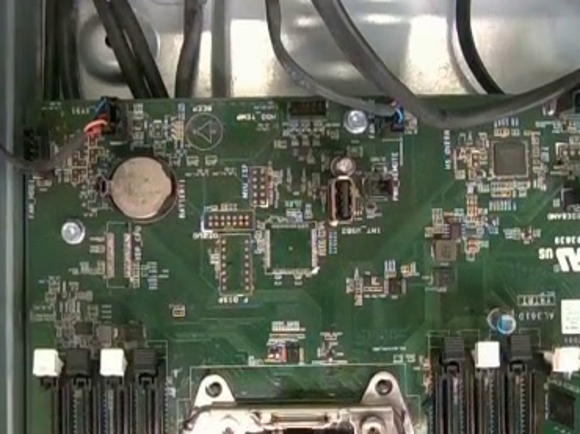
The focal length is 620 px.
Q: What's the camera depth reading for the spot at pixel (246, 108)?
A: ~8.2 inches
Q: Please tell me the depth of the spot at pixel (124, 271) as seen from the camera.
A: ~8.1 inches
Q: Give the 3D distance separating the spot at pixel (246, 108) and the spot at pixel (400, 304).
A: ~3.3 inches
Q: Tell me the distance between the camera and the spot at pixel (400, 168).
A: ~8.2 inches
